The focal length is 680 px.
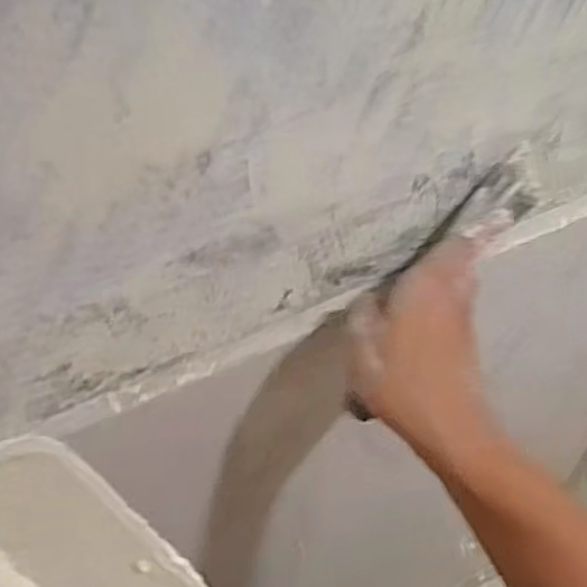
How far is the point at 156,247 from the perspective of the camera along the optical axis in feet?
1.211

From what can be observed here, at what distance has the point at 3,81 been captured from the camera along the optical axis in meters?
0.271

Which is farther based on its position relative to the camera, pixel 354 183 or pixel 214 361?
pixel 214 361

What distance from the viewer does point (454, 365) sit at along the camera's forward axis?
0.370 m

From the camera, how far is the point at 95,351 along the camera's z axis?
0.418m

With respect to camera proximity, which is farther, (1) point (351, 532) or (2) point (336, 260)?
(1) point (351, 532)

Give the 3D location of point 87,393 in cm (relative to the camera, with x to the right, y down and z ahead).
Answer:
(-12.1, 5.8, 44.2)

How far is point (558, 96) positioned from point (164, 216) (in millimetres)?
241

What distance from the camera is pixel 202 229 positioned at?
1.217ft

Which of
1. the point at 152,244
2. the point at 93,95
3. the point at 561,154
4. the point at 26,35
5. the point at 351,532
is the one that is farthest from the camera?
the point at 351,532

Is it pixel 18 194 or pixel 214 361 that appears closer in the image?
pixel 18 194

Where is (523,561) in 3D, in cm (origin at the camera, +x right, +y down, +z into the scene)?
(11.1, 12.7, 32.7)

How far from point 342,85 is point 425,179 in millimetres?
102

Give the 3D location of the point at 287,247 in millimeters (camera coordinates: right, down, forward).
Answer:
(-3, -29, 409)

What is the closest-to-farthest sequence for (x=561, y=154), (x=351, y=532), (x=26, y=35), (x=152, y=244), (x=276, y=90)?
(x=26, y=35), (x=276, y=90), (x=152, y=244), (x=561, y=154), (x=351, y=532)

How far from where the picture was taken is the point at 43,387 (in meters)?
0.422

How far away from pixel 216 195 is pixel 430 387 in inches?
5.85

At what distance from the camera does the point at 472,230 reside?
41.7cm

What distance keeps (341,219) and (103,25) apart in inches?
7.18

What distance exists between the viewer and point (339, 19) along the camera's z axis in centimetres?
29.9

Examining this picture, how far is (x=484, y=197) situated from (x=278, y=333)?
0.161 m

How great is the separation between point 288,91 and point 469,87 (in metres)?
0.108

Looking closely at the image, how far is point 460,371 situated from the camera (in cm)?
37.0
